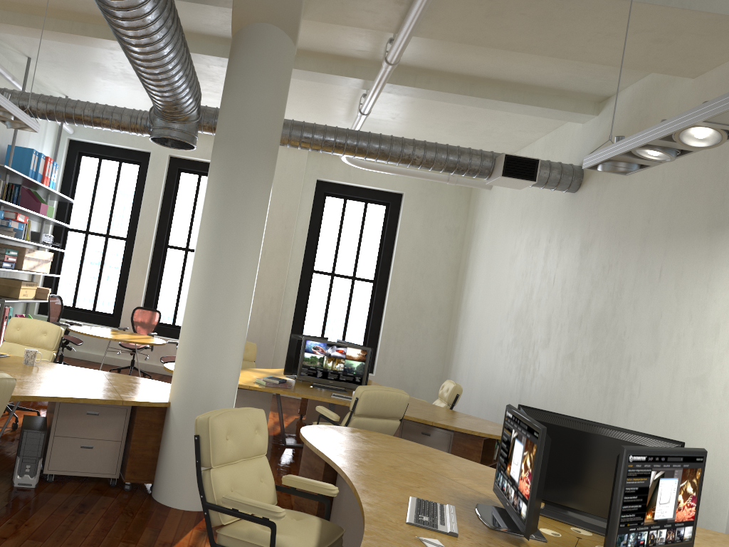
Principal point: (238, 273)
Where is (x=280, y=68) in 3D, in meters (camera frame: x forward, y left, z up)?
(4.85, -0.32, 1.58)

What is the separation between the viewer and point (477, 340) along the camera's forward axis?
31.7 feet

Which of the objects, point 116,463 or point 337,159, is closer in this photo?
point 116,463

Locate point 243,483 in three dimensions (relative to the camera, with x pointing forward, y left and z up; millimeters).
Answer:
(3352, -25, -1117)

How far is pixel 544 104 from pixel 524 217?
2.00 meters

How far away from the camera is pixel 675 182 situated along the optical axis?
5.44m

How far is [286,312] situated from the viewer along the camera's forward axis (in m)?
11.3

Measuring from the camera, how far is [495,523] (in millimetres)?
3098

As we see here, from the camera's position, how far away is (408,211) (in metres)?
11.3

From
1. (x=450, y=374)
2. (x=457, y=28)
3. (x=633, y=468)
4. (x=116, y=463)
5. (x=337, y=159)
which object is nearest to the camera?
(x=633, y=468)

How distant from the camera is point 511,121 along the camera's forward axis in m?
8.12

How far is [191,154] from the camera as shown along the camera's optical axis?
1151 centimetres

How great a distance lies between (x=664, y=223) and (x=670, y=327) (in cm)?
95

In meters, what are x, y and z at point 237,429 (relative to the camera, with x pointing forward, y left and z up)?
(3.40, 0.01, -0.84)

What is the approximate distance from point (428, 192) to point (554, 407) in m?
5.28

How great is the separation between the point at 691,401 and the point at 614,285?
159cm

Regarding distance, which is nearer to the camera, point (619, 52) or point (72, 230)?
point (619, 52)

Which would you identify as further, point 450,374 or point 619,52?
point 450,374

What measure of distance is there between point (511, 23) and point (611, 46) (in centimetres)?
86

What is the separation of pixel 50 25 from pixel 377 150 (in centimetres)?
407

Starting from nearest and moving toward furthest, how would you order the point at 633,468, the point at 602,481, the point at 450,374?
the point at 633,468 < the point at 602,481 < the point at 450,374

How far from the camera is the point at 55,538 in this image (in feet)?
12.5

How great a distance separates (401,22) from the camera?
5.32m
